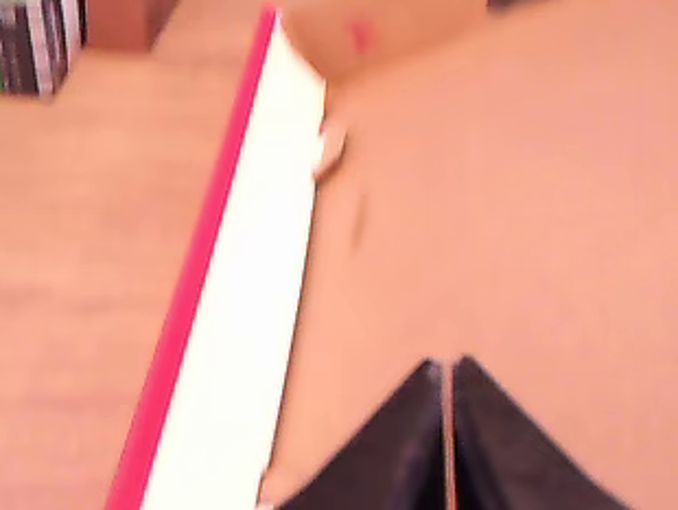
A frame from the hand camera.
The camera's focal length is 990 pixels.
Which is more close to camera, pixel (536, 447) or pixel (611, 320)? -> pixel (536, 447)
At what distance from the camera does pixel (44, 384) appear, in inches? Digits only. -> 12.8
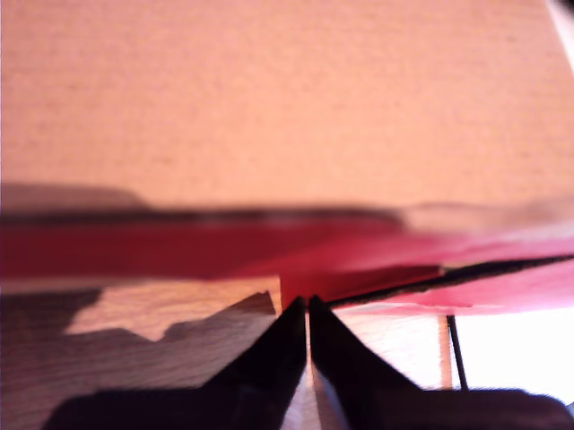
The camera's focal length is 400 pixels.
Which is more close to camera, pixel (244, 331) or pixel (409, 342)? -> pixel (244, 331)
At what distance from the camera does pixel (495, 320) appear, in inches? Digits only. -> 10.9
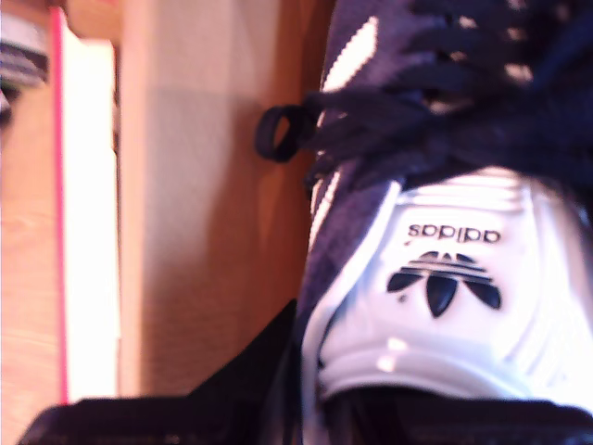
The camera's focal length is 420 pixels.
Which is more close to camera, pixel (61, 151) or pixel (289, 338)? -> pixel (289, 338)
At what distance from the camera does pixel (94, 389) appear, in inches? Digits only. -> 12.8
